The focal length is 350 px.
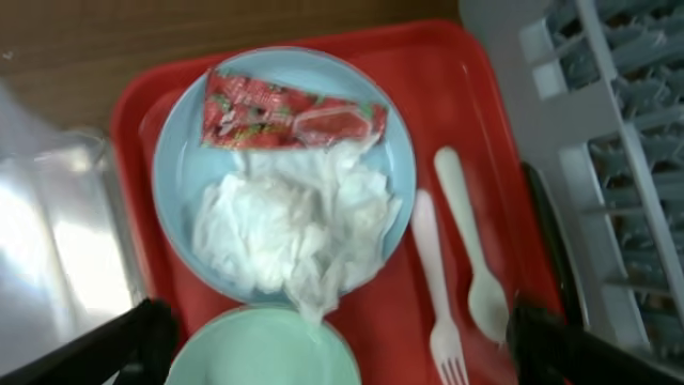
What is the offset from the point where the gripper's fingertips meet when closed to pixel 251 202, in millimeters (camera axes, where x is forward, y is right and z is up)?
(136, -60, 28)

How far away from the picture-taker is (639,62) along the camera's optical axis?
287 mm

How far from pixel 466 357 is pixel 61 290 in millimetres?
295

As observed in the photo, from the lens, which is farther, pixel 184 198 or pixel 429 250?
pixel 429 250

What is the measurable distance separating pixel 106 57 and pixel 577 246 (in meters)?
0.376

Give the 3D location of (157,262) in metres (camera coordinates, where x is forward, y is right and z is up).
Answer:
(0.236, -0.127, -0.047)

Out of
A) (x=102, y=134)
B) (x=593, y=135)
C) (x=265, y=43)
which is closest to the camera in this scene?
(x=593, y=135)

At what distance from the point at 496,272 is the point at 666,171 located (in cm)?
19.1

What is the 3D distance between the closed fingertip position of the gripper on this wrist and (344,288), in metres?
0.142

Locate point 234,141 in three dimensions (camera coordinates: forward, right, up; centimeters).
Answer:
(24.0, -7.5, 3.6)

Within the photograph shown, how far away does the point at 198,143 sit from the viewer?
0.784ft

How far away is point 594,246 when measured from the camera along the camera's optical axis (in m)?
0.250

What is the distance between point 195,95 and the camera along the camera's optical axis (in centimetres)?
23.7

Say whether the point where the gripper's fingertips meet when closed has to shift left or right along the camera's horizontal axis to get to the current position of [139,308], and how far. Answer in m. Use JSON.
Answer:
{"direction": "left", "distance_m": 0.048}

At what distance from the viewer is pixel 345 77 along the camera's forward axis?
26.0 cm

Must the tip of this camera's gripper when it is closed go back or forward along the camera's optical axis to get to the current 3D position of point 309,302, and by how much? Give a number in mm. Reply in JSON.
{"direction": "forward", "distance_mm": 119}

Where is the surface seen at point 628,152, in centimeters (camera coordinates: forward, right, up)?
(20.7, 17.3, 2.5)

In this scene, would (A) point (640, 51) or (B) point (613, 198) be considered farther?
(A) point (640, 51)

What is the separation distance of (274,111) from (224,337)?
0.534ft

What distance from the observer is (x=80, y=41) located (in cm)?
25.1

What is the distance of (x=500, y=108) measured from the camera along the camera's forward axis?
0.282 metres

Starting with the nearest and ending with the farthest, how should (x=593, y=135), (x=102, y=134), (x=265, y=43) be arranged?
(x=593, y=135) → (x=102, y=134) → (x=265, y=43)

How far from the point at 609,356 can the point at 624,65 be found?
13.15 inches

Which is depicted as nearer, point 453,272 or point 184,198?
point 184,198

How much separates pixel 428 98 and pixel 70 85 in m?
0.271

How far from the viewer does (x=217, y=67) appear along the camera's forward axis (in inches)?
9.51

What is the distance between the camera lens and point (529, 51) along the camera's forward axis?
0.819 ft
